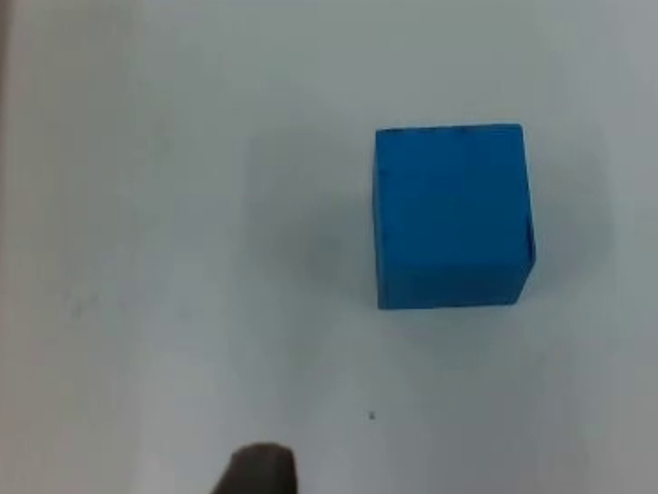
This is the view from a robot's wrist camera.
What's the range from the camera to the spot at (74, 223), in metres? Around 0.409 metres.
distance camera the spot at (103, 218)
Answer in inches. Around 16.1 inches.
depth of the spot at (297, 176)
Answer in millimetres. Around 415 millimetres.
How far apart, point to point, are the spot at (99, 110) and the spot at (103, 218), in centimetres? Around 4.6 centimetres.
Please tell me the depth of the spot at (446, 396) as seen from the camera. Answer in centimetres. Around 38.2 centimetres.
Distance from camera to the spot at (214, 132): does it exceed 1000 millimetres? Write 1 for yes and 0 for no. 0
